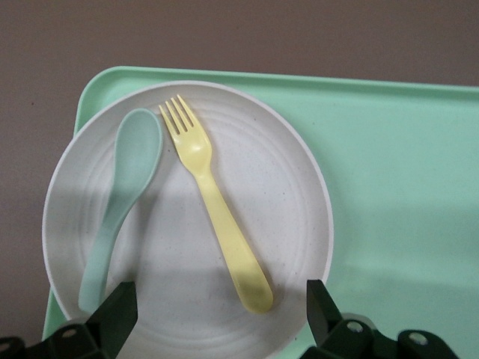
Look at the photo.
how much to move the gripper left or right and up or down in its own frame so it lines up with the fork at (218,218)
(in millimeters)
left: 5 and up: 30
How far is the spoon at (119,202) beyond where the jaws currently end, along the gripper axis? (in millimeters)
44
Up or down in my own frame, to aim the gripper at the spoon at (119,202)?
up
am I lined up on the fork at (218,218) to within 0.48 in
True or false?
false
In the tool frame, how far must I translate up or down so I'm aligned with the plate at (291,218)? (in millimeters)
up: 29
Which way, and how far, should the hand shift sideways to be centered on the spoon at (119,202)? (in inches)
left: 2.9
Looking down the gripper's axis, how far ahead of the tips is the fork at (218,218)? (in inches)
1.6
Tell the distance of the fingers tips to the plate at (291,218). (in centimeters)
6.7
